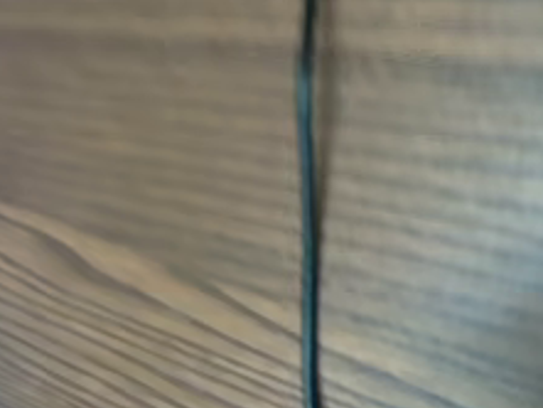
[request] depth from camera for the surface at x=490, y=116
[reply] 9.4 inches.
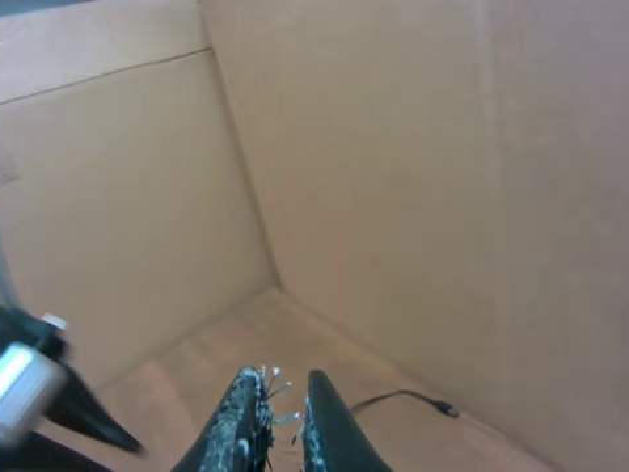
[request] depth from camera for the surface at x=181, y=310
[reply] 43.8 inches.
